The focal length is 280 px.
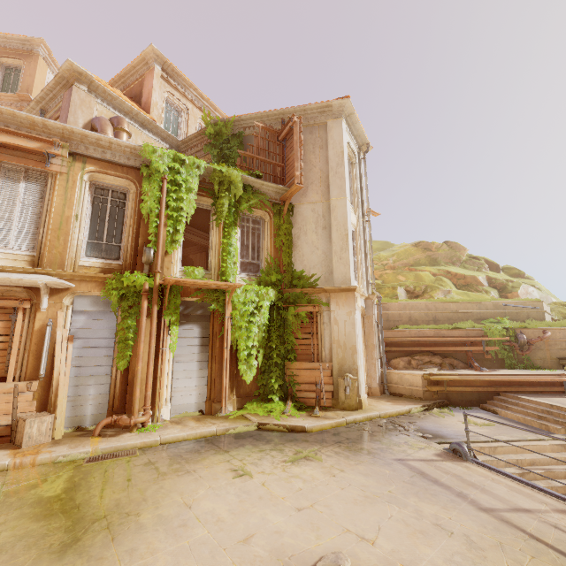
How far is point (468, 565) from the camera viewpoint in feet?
11.3

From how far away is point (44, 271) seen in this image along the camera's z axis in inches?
318

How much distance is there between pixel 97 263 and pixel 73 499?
21.3ft

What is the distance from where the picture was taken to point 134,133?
13.3 m

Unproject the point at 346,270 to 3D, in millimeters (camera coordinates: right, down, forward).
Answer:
(2557, -519, 11445)

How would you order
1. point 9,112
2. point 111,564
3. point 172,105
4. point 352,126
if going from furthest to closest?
point 172,105 → point 352,126 → point 9,112 → point 111,564

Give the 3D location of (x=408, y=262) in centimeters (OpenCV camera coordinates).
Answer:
(1224, -203, 2769)

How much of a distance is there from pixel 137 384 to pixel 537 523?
896 cm

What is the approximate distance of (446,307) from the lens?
15977 mm

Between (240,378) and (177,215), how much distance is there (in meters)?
6.45

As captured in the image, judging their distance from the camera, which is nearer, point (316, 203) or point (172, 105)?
point (316, 203)

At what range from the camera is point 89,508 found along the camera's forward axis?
4.68 metres

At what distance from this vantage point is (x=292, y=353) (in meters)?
11.3

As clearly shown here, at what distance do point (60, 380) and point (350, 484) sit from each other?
26.0 feet

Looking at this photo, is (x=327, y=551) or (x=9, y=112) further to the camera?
(x=9, y=112)

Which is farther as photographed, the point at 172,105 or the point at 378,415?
the point at 172,105

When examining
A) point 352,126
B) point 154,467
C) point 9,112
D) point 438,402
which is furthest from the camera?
point 352,126

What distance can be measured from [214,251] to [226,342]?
11.5ft

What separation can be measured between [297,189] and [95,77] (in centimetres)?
953

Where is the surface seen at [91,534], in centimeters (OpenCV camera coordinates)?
(-273, 359, 404)

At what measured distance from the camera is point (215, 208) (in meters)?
11.1

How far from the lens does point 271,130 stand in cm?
1287

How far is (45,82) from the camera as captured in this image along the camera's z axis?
59.3 ft
